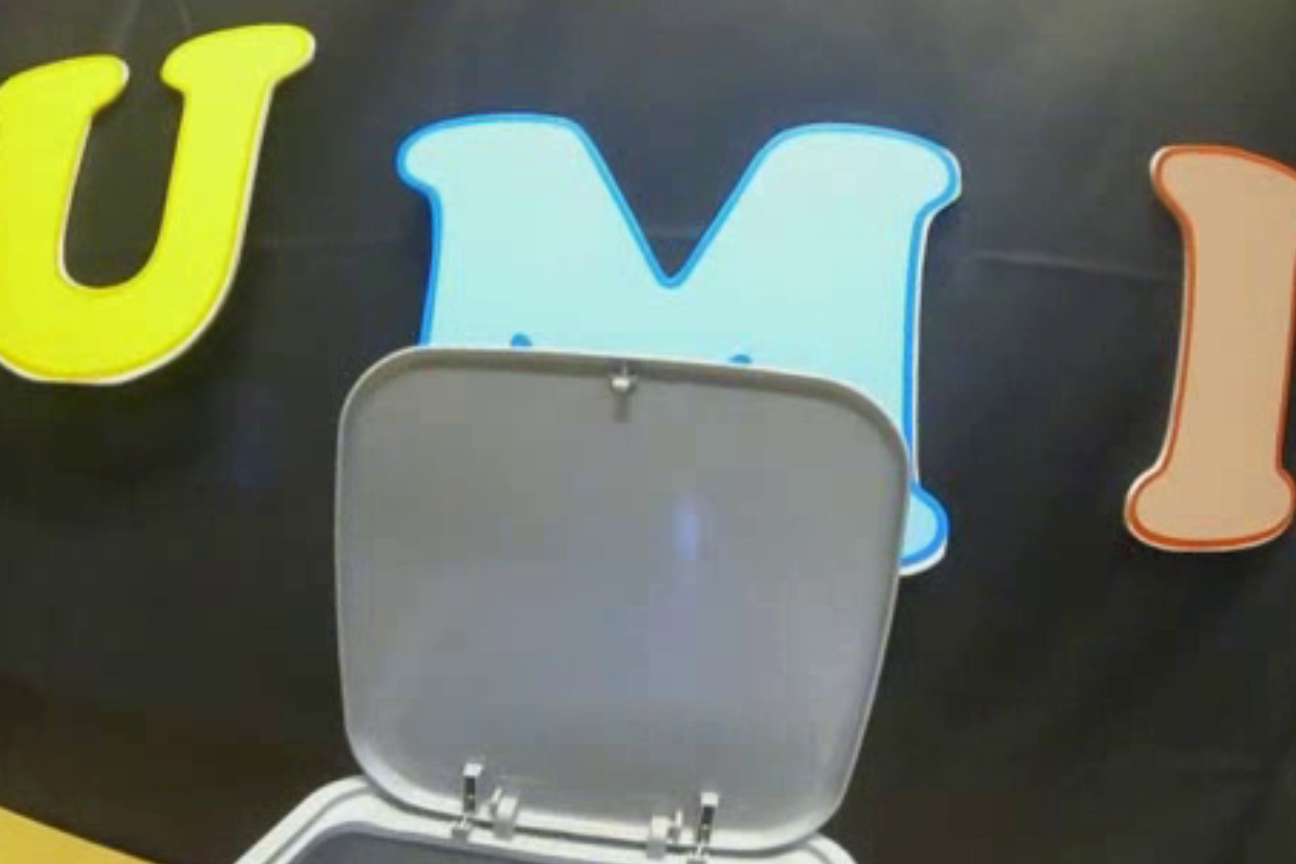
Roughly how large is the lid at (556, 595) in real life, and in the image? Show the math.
True size ≈ 17.9 cm
Opposite edges: (340, 578), (884, 623)
Apparent size = sqrt((884 - 340)^2 + (623 - 578)^2) = 546 px
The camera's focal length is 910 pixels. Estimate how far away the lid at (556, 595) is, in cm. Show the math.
Depth = focal length * true size / apparent size = 910 * 17.9 / 546 = 29.8 cm
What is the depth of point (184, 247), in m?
0.539
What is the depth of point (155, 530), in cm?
57.9
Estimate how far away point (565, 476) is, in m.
0.278
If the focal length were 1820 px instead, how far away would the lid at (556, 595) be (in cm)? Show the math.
Depth = focal length * true size / apparent size = 1820 * 17.9 / 546 = 59.7 cm
